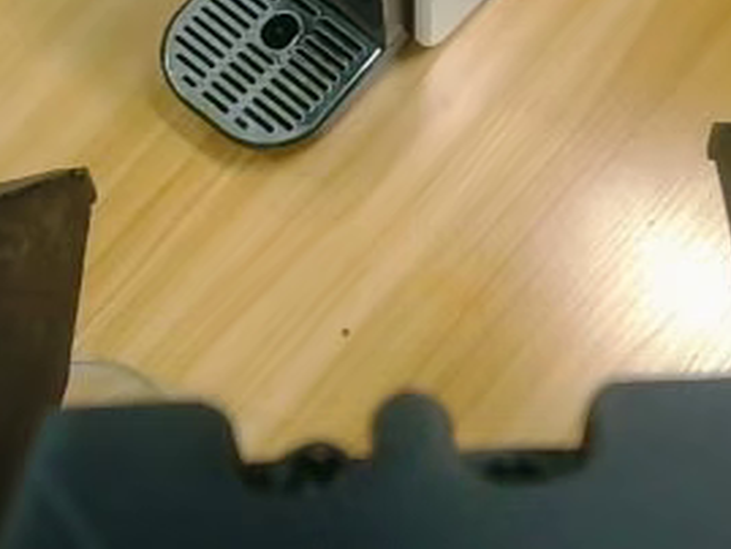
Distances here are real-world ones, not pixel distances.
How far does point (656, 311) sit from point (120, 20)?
0.284m

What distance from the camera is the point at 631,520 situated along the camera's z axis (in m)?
0.050

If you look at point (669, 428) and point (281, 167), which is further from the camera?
point (281, 167)

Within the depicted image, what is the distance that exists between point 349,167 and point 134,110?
10.5 cm

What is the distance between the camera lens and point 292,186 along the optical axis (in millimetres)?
370

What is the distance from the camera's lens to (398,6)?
0.324m

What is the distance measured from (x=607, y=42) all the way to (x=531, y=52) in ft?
0.120

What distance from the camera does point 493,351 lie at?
13.90 inches

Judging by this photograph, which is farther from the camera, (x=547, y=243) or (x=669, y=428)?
(x=547, y=243)

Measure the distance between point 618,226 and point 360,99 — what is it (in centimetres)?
13.2

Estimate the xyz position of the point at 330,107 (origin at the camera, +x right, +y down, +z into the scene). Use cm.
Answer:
(-1.5, -7.3, 34.8)

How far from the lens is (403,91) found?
1.229 feet

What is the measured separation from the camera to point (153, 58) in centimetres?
38.2

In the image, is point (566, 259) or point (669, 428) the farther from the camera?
point (566, 259)

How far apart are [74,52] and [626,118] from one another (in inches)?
10.33

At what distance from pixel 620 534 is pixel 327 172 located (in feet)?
1.078

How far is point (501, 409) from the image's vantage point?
13.75 inches

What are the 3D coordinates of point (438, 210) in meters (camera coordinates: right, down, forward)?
(0.034, -0.029, 0.364)

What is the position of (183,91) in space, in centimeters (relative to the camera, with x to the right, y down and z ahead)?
(-8.0, -8.1, 35.2)

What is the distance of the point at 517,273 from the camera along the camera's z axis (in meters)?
0.358

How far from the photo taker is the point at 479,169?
367mm
